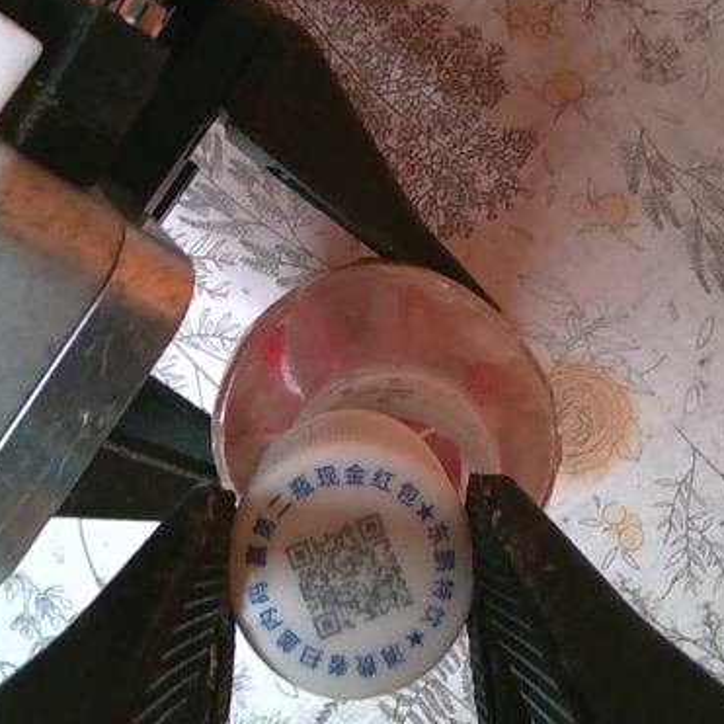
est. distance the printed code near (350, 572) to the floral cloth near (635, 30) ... 24.6 centimetres
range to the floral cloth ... 27.2 centimetres
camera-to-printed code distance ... 8.5 centimetres
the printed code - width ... 1.1 centimetres
